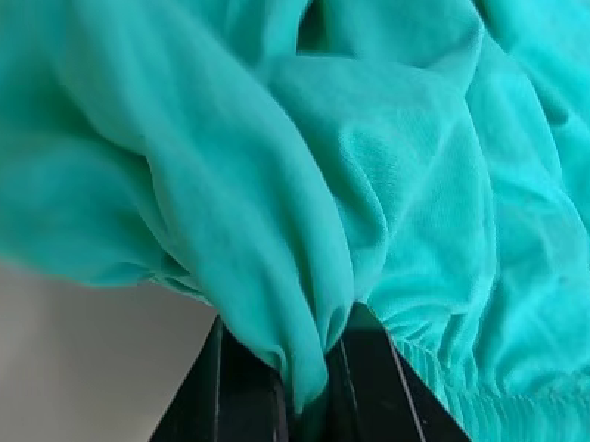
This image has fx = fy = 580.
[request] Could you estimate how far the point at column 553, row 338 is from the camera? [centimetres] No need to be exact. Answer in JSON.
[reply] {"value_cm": 16}
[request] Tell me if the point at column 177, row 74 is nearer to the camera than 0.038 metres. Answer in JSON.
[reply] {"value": false}
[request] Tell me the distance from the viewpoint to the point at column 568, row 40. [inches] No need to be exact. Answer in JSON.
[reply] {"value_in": 9}
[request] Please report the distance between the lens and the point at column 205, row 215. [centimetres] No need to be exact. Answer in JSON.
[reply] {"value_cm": 7}
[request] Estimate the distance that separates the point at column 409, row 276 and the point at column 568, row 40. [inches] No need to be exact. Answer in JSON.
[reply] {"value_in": 7}
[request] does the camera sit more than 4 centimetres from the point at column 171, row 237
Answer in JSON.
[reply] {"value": true}
